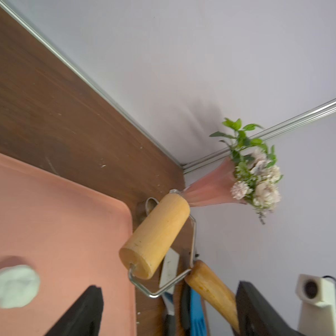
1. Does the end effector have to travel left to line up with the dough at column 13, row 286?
Yes.
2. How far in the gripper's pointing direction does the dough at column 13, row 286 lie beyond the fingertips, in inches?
3
